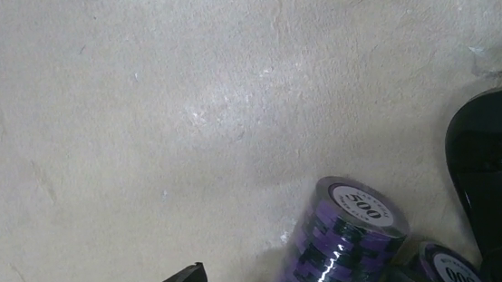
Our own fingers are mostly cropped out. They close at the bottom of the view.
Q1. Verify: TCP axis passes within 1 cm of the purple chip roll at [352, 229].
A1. nope

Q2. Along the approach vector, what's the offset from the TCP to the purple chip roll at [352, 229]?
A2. 0.6 cm

